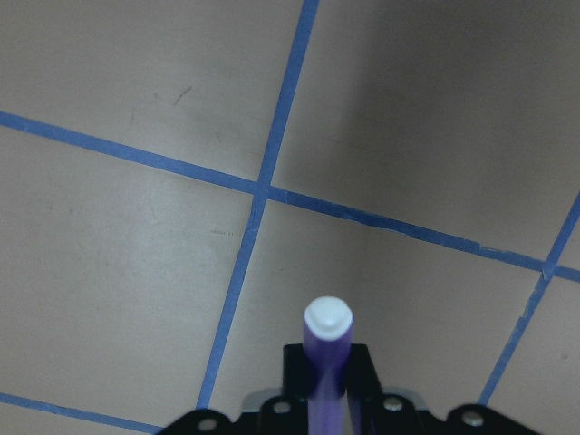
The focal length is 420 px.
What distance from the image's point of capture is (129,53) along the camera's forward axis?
0.282 metres

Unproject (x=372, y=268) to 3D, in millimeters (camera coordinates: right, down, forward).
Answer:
(64, 39, 335)

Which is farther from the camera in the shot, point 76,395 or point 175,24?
point 76,395

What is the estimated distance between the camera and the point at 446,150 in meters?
0.308

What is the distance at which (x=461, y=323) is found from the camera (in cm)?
35.2

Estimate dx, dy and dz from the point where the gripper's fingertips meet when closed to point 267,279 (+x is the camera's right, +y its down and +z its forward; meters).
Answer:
(-0.032, -0.009, 0.174)

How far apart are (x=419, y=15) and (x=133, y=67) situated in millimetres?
195

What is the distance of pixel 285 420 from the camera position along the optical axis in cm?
10.7

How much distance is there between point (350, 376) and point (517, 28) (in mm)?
267

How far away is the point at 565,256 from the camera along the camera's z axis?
0.336 m

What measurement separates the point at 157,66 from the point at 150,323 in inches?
7.85

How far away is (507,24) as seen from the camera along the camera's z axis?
0.929 feet

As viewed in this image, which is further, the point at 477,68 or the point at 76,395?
the point at 76,395

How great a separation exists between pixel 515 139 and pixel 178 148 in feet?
0.804

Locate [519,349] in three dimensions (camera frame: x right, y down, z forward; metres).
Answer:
(0.196, 0.112, 0.361)

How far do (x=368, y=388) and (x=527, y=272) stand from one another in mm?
273

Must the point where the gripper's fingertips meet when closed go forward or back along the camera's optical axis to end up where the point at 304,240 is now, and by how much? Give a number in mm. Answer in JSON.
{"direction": "forward", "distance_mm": 166}

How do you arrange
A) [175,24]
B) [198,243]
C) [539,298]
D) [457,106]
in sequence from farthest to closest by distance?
[539,298], [198,243], [457,106], [175,24]

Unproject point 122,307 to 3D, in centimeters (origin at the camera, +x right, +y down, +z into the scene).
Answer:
(-13.6, 7.1, 33.8)

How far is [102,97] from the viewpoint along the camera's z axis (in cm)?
29.0

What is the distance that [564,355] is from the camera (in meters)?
0.365

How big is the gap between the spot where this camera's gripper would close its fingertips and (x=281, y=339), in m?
0.197

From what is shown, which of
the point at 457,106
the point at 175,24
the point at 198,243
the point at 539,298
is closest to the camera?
the point at 175,24

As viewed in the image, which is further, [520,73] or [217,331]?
[217,331]

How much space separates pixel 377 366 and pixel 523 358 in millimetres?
128

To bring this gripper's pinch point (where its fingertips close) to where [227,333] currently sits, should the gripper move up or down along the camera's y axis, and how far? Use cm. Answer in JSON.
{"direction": "down", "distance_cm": 3.7}

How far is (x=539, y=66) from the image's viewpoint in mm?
292
